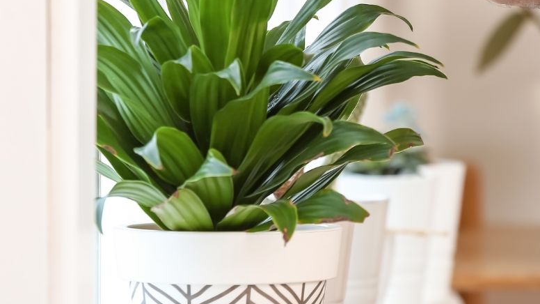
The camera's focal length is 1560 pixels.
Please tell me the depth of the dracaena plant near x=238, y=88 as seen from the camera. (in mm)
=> Roughly 1061 mm.
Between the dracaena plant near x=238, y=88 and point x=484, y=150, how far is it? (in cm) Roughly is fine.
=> Somewhere around 155 cm.
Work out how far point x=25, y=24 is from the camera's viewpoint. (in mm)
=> Estimated at 990 mm.
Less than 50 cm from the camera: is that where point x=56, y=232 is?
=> no
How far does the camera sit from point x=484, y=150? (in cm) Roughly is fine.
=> 257 cm from the camera.
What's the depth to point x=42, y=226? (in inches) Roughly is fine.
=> I'd estimate 39 in.
